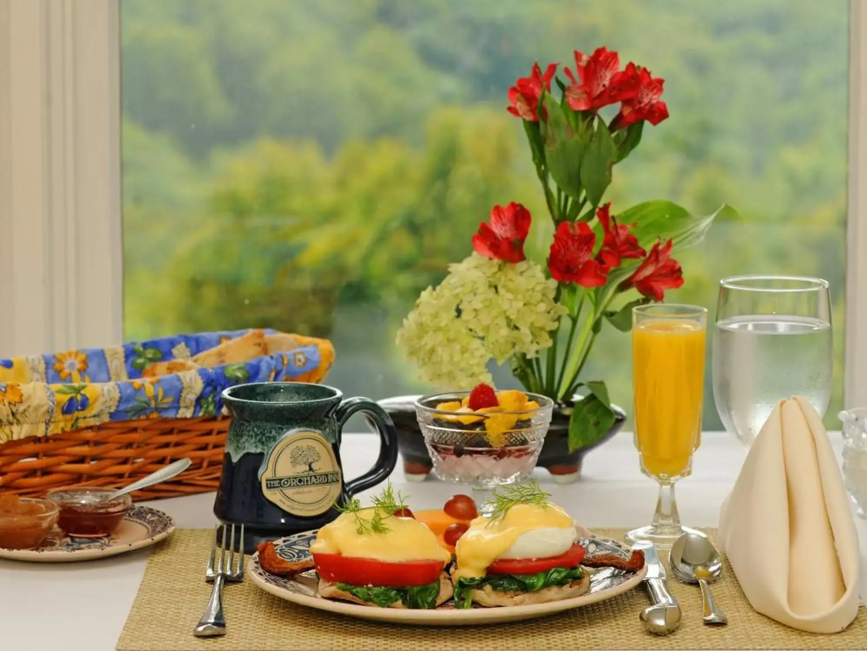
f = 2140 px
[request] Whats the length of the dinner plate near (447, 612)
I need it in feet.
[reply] 0.8 ft or so.
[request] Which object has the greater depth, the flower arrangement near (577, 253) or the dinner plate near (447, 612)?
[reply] The flower arrangement is the more distant one.
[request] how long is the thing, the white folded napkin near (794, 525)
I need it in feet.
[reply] Maybe 0.5 ft.
